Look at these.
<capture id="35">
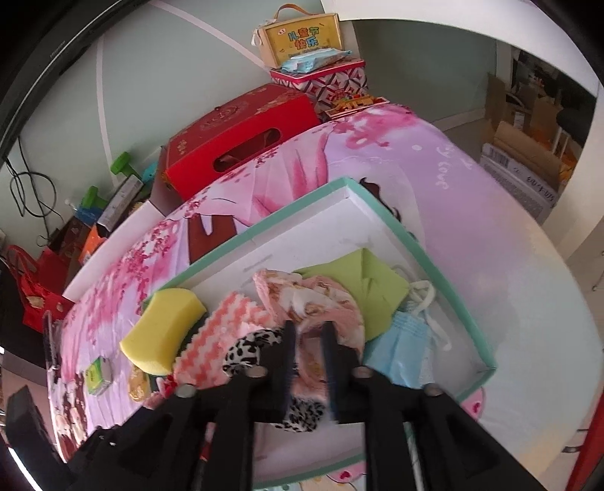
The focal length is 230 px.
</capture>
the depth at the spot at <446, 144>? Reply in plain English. Maybe 25.9 centimetres.
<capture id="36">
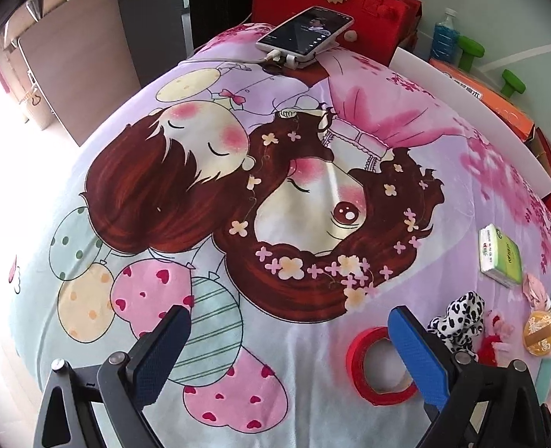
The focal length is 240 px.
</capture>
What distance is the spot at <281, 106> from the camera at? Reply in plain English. Roughly 20.6 centimetres from the viewpoint.
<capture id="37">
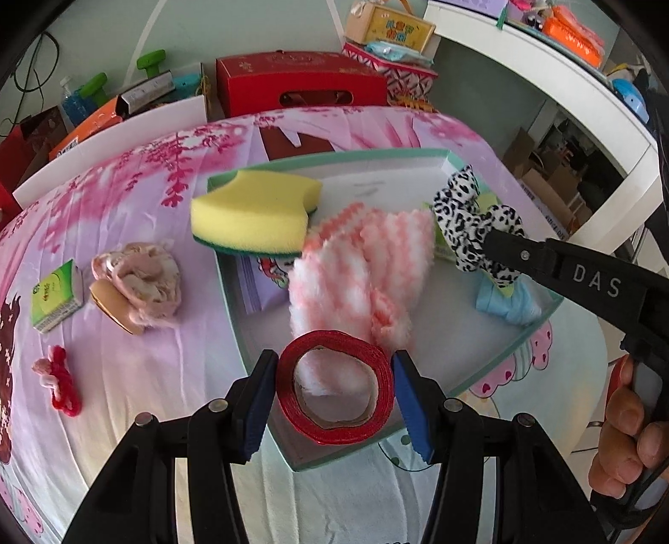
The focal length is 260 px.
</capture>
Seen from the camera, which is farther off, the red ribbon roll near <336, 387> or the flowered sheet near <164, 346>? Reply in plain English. The farther one is the flowered sheet.
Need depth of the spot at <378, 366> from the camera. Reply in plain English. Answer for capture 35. Approximately 14.4 centimetres.
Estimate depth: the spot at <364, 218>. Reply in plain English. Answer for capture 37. The spot at <364, 218> sits about 21.6 centimetres away.
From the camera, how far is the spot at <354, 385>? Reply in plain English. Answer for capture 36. Its depth is about 11.5 centimetres.
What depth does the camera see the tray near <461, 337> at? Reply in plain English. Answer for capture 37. 18.9 centimetres from the camera.
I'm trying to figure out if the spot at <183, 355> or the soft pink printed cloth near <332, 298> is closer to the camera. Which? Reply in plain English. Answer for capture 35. The soft pink printed cloth near <332, 298> is closer to the camera.
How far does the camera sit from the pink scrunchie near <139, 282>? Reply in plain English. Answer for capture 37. It's about 13.6 centimetres away.
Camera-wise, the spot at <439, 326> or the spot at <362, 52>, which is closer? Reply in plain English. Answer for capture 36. The spot at <439, 326>, it seems.
